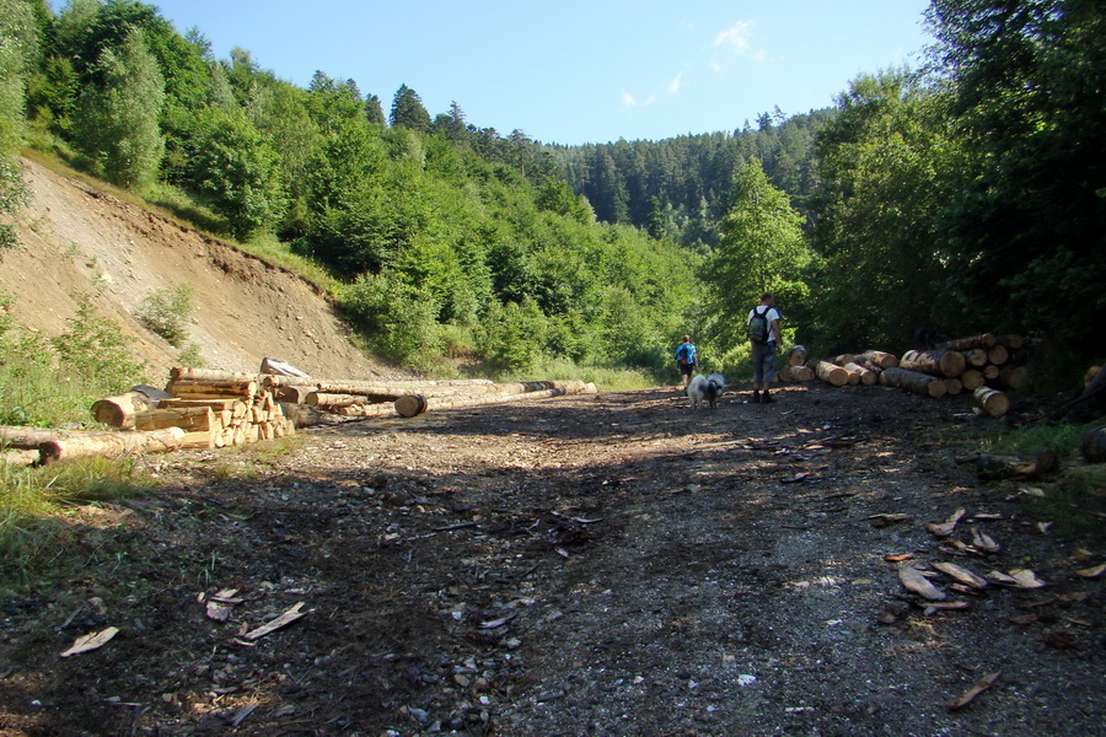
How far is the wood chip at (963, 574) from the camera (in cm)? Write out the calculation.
Endpoints: (933, 563), (986, 586)
True size ≈ 32.6 cm
Apparent size = √((986 − 933)² + (586 − 563)²) = 58 px
Focal length ≈ 640 px
Distance from the camera = focal length × true size ÷ apparent size = 640 × 32.6 ÷ 58 = 359.7 cm
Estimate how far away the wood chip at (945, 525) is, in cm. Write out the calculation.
Endpoints: (927, 530), (966, 511)
True size ≈ 29.6 cm
Apparent size = √((966 − 927)² + (530 − 511)²) = 43 px
Distance from the camera = focal length × true size ÷ apparent size = 640 × 29.6 ÷ 43 = 440.6 cm
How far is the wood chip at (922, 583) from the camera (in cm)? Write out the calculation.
Endpoints: (902, 566), (940, 600)
True size ≈ 28.8 cm
Apparent size = √((940 − 902)² + (600 − 566)²) = 51 px
Distance from the camera = focal length × true size ÷ apparent size = 640 × 28.8 ÷ 51 = 361.4 cm
